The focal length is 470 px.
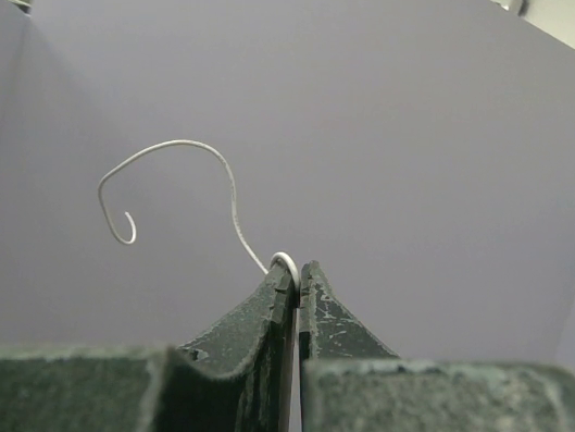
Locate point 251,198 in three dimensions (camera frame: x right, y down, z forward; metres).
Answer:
(-0.059, -0.030, 0.806)

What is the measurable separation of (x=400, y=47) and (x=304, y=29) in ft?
0.576

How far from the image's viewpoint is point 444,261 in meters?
0.923

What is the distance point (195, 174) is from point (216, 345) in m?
0.716

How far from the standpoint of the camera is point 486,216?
92.4 centimetres

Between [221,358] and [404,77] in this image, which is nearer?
[221,358]

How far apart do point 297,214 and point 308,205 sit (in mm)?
26

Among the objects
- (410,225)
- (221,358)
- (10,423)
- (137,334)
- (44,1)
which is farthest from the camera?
(410,225)

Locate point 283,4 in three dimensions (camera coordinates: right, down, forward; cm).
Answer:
(-0.6, -33.9, 75.0)

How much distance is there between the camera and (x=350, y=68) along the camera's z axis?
31.33 inches

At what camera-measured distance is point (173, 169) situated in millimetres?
770

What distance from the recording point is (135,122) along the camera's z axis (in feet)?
2.429

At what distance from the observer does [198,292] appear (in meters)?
0.821

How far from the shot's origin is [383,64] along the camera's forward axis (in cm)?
80.8

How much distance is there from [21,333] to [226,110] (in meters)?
0.479

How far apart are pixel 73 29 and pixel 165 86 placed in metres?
0.146

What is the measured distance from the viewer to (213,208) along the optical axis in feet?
2.615

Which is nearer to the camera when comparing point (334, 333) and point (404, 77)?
point (334, 333)

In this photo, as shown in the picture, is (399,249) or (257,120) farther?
(399,249)

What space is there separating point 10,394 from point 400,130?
854mm

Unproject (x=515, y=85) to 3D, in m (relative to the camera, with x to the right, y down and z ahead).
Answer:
(0.445, -0.254, 0.877)

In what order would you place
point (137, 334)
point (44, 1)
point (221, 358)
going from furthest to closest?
point (137, 334) > point (44, 1) > point (221, 358)

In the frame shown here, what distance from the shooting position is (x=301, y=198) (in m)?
0.826
